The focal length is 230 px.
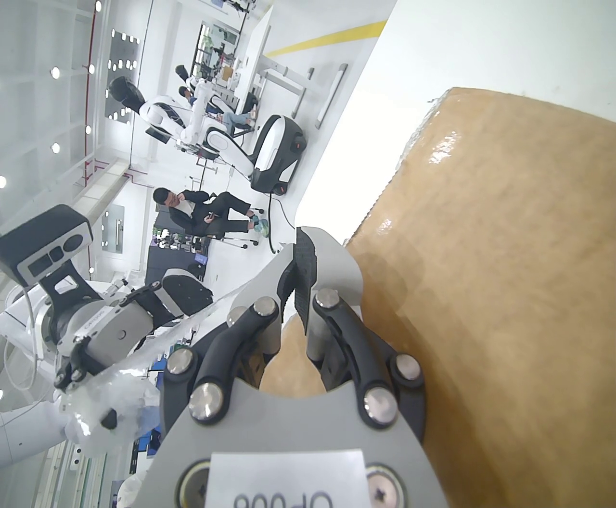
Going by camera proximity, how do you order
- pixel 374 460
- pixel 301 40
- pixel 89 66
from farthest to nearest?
pixel 89 66 → pixel 301 40 → pixel 374 460

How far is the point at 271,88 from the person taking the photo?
3279 mm

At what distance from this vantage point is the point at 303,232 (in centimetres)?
11.3

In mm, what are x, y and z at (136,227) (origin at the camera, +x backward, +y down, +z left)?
(-6163, -413, 4535)

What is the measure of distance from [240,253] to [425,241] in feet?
10.177

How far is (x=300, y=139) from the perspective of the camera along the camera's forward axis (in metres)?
1.891

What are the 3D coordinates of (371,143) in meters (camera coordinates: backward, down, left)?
(-0.362, -0.158, -0.110)

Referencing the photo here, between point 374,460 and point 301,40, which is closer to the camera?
point 374,460

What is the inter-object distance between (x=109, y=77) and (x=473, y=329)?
8.026 meters

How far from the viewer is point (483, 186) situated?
0.065 m

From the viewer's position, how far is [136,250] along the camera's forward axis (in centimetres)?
617.1

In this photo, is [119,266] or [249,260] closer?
[249,260]

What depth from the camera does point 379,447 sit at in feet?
0.159

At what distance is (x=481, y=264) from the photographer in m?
0.062

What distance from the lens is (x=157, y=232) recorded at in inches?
192.43

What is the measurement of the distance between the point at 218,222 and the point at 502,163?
2.371m

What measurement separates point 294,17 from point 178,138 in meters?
2.913

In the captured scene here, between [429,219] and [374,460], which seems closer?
[374,460]

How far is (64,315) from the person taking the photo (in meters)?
0.211

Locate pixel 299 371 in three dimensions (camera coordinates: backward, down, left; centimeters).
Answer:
(-12.5, 7.1, 0.1)

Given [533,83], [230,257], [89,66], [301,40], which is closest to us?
[533,83]

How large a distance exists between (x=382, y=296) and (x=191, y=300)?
19.4 centimetres

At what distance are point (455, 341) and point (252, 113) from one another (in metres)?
4.384
